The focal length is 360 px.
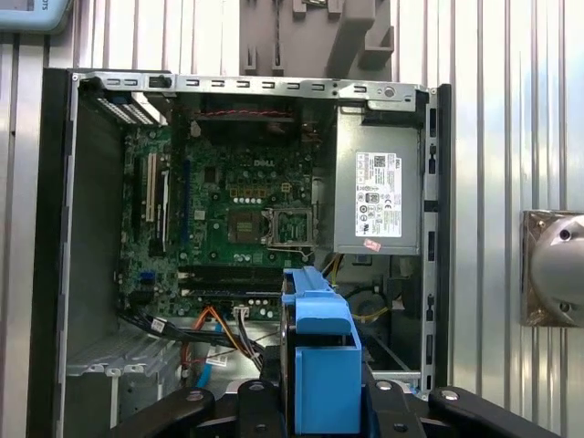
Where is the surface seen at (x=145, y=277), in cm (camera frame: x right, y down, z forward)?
(-18.2, 6.7, 45.3)

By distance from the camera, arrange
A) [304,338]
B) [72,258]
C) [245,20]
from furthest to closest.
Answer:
[245,20] > [72,258] > [304,338]

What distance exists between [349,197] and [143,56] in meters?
0.364

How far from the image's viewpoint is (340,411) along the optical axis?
111mm

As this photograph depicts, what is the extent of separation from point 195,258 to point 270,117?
22.0cm

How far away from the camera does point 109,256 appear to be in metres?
0.428

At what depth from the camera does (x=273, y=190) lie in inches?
18.51

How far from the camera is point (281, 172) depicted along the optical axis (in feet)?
1.547

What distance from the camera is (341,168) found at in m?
0.332

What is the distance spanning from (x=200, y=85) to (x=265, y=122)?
66 millimetres

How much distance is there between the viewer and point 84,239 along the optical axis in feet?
1.163

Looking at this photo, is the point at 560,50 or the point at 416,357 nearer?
the point at 416,357

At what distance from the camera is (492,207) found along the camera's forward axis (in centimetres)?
49.7

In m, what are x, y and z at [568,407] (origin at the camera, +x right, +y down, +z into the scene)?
(0.383, 0.252, 0.492)

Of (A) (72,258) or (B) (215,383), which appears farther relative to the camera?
(B) (215,383)

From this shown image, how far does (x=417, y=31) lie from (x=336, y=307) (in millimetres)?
514

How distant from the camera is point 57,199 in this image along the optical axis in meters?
0.306

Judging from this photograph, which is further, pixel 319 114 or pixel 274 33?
pixel 274 33

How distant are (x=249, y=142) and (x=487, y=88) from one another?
1.155 ft

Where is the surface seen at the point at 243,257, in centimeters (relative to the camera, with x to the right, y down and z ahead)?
(-6.1, 4.3, 46.6)

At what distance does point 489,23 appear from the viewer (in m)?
0.507

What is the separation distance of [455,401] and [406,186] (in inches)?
9.79

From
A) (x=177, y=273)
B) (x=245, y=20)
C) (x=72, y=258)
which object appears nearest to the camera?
(x=72, y=258)
